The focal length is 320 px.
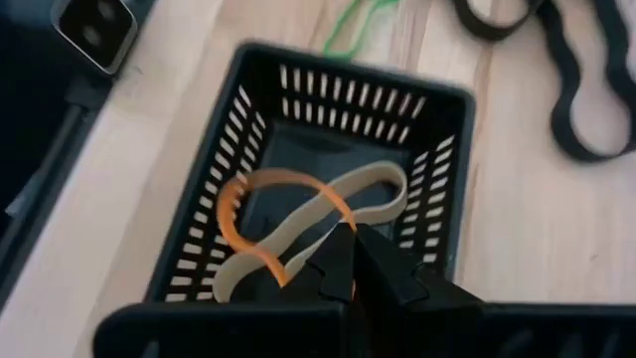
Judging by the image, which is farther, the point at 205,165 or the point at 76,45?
the point at 76,45

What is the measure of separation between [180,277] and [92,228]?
8.3cm

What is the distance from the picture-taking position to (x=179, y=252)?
128mm

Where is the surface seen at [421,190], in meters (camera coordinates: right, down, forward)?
(0.052, 0.006, 0.162)

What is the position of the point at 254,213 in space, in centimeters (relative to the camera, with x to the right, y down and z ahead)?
(-3.6, 1.9, 17.8)

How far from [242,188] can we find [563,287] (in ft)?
0.604

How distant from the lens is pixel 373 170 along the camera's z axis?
17.3 centimetres

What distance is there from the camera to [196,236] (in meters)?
0.137

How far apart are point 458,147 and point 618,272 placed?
132 mm

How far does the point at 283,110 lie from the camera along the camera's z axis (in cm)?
18.4

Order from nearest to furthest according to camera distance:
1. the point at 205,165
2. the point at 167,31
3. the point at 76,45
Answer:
the point at 205,165 → the point at 76,45 → the point at 167,31

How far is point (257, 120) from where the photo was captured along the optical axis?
0.571 ft

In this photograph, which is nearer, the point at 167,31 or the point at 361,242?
the point at 361,242

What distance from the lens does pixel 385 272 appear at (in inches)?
2.78

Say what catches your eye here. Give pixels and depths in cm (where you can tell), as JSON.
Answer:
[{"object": "bin", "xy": [443, 189], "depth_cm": 14.2}, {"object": "orange band", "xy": [260, 208]}]

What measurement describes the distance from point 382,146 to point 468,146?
0.192 feet

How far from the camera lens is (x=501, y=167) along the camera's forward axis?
192 mm

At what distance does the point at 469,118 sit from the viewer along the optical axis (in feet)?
0.459
